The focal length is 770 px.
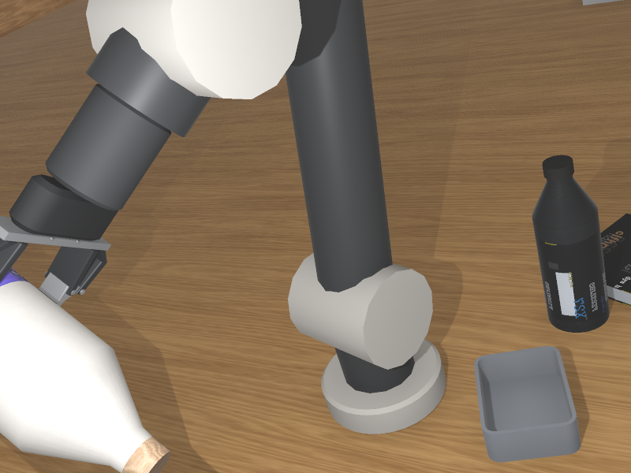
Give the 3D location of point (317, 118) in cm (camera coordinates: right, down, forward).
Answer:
(0.2, -10.5, 68.1)

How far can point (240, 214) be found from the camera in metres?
1.34

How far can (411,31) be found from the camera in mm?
1989

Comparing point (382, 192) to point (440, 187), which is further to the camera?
point (440, 187)

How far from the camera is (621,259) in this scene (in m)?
0.90

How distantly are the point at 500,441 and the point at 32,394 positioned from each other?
0.42 meters

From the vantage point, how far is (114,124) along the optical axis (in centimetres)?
49.9

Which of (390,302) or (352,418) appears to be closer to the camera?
(390,302)

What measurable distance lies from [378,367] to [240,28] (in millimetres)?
414

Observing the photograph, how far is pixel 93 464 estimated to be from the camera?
0.88m

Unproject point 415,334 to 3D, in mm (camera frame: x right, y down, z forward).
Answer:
(101, 99, 773)

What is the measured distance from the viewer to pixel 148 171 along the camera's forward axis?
165.0 cm

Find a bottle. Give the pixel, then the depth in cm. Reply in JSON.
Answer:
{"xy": [569, 251], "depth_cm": 79.1}

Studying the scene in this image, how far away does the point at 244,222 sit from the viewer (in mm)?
1308

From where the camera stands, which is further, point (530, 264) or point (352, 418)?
point (530, 264)

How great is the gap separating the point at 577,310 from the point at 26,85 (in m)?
2.40

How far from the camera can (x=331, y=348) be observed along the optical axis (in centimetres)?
94.2

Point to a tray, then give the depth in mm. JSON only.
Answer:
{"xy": [526, 403], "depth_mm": 772}

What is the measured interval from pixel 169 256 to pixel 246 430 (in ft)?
1.60
